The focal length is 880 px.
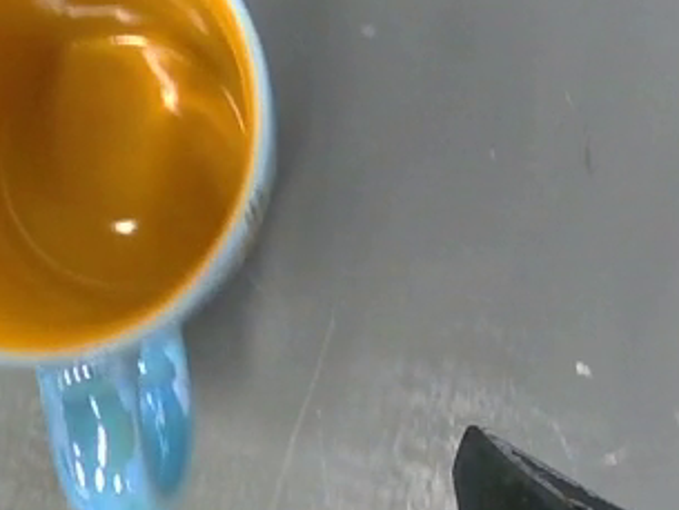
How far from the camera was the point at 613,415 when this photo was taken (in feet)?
0.904

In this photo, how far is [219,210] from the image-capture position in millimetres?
260

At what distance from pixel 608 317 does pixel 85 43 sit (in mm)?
176

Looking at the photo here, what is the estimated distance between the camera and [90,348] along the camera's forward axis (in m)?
0.148

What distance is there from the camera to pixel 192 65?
0.839 ft

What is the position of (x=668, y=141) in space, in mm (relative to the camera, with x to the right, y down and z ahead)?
(96, -33, 275)

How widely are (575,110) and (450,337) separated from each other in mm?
76

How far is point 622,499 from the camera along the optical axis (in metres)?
0.276

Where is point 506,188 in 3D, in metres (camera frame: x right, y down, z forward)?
(0.049, -0.019, 0.271)

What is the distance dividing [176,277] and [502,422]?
0.109 meters

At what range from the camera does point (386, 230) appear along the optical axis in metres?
0.268

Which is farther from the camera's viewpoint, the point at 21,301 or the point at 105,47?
the point at 105,47

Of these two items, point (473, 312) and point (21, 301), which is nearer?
point (21, 301)

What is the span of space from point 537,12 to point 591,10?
0.015 meters

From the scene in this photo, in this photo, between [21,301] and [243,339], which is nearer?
[21,301]

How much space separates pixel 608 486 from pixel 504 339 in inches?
2.24

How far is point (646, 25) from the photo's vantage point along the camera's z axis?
0.898 feet

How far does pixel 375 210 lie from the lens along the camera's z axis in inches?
10.55

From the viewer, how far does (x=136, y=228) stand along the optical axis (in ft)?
0.850

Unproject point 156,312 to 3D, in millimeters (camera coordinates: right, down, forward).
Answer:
(-32, 10, 149)
